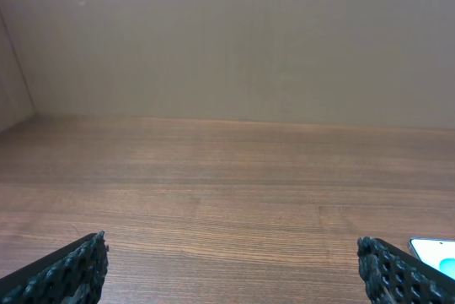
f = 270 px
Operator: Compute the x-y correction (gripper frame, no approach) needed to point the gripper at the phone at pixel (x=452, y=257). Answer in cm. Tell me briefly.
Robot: The gripper should go 23.4 centimeters right and 15.9 centimeters down.
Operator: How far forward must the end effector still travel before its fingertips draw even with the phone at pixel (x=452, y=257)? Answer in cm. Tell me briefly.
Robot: 14.4 centimeters.
